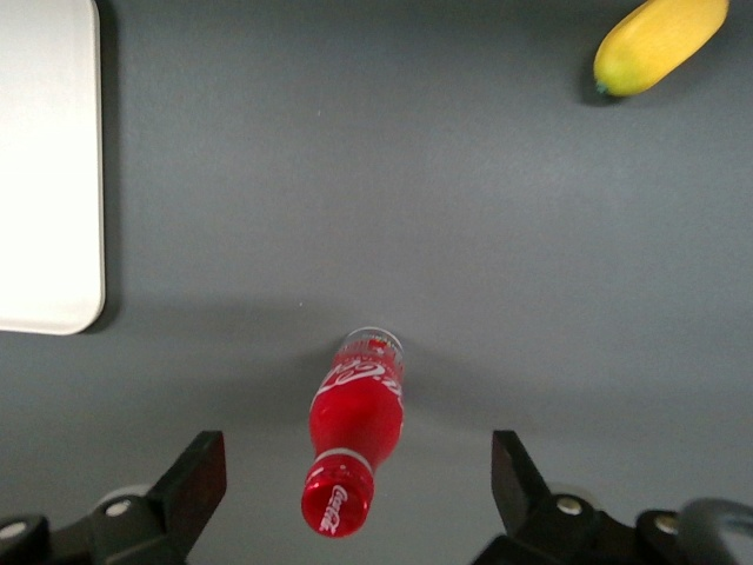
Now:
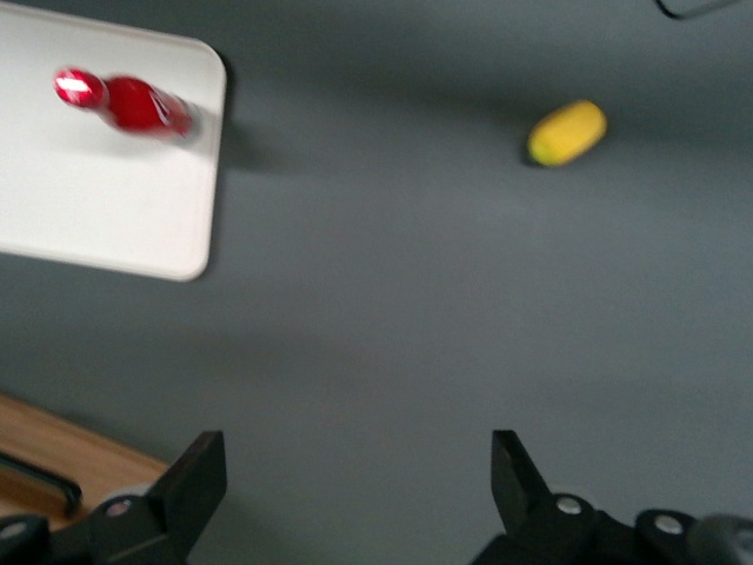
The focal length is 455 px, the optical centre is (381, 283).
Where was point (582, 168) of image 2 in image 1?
[685, 97]
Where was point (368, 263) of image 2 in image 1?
[352, 283]
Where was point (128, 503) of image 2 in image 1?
on the gripper
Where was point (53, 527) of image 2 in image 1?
on the gripper
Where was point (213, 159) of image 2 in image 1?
[95, 145]
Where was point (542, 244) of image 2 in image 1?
[630, 227]
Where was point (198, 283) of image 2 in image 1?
[95, 338]
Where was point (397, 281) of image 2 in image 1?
[399, 309]
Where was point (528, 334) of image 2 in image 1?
[620, 375]
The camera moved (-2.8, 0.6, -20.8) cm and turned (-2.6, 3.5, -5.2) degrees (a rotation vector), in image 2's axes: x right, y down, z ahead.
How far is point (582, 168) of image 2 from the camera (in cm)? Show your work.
Same point in image 1: (685, 97)
Lens distortion: small
Corrected for the turn = (685, 97) rotated by (2.6, -3.5, 5.2) degrees = (667, 107)
Disparity in x = 667 - 582 = 85 px
Pixels from centre = 667 - 381 = 286 px
Depth = (focal length × move right - pixels from centre × move ahead) / disparity = (455 × (-2.8) - 286 × (-20.8)) / 85 = (-1274 - (-5948.8)) / 85 = 4674.8 / 85 = 55.0 cm
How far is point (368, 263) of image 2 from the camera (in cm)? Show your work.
Same point in image 1: (352, 283)
Lens distortion: small
Corrected for the turn = (352, 283) rotated by (2.6, -3.5, 5.2) degrees = (325, 258)
Disparity in x = 325 - 368 = -43 px
Pixels from centre = 325 - 381 = -56 px
Depth = (focal length × move right - pixels from centre × move ahead) / disparity = (455 × (-2.8) - (-56) × (-20.8)) / (-43) = (-1274 - 1164.8) / (-43) = -2438.8 / (-43) = 56.7 cm
